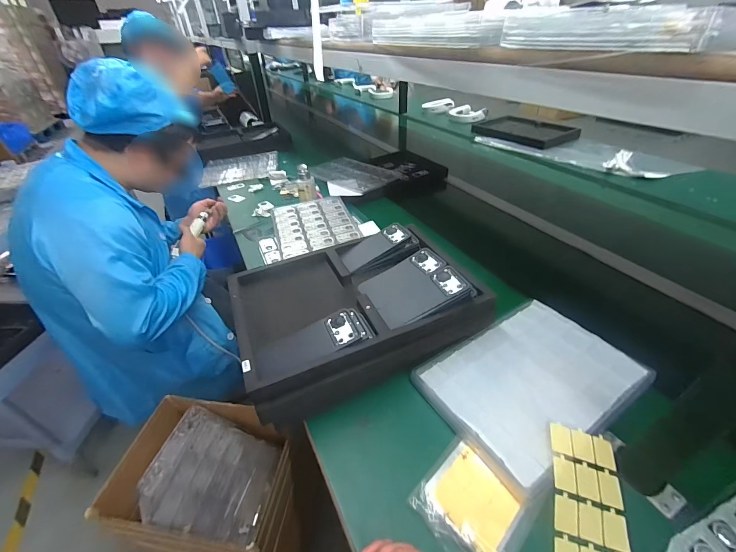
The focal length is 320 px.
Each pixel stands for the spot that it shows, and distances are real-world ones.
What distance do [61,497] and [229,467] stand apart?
851mm

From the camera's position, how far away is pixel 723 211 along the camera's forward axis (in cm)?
98.5

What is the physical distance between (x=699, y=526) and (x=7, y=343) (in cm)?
165.2

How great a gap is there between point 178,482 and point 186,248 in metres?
0.577

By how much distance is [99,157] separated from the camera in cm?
73.2

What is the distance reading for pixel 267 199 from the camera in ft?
3.831

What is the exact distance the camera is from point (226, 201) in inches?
46.79

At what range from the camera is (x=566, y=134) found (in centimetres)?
153.6

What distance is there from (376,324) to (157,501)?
69.0 centimetres

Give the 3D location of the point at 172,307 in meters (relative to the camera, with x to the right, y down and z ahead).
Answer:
(-0.470, 0.076, 0.772)

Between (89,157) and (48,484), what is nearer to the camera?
(89,157)

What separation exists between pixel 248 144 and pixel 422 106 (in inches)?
46.96

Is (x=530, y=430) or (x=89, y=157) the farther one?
(x=89, y=157)

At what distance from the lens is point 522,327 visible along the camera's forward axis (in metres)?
0.604

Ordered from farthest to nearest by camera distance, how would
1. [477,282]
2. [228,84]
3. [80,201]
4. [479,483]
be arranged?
[228,84], [80,201], [477,282], [479,483]

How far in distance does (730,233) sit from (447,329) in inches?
42.77

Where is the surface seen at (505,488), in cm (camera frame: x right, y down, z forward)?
(17.5, 26.8, 40.6)

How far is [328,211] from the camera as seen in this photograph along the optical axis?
3.323 ft

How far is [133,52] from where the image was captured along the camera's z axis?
54.76 inches

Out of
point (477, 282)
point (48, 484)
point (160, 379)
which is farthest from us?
point (48, 484)

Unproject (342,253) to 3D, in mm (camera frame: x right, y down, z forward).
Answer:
(-55, -49, 692)

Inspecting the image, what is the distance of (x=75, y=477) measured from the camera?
3.871ft
